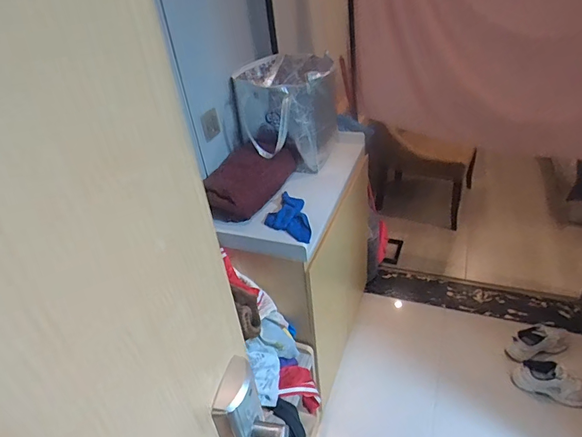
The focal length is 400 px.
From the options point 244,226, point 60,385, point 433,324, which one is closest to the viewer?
point 60,385

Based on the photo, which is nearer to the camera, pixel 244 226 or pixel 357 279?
pixel 244 226

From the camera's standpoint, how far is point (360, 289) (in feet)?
7.523

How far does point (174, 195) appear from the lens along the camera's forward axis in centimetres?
37.3

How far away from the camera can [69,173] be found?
25.2 centimetres

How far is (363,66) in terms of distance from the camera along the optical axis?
2522 millimetres

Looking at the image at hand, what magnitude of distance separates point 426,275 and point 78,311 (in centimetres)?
248.2

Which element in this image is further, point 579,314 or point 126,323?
point 579,314

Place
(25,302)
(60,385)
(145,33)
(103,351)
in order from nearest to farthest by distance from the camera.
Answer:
(25,302) → (60,385) → (103,351) → (145,33)

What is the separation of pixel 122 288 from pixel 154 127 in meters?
0.134

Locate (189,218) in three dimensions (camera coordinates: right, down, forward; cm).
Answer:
(-10.1, 0.0, 40.2)

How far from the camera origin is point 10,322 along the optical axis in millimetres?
213

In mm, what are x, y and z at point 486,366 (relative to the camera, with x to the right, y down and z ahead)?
(963, 725, 1984)

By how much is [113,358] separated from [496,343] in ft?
7.010

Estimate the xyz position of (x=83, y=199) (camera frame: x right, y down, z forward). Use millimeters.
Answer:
(-136, -13, 264)

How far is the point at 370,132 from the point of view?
110.66 inches

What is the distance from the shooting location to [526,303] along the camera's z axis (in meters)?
2.340

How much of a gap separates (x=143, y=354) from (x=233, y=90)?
56.83 inches

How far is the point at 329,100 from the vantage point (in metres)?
1.545

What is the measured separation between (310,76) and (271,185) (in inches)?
16.43

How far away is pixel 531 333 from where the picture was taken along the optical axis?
2074 mm

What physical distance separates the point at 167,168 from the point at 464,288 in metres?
2.339

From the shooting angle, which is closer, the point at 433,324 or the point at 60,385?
the point at 60,385
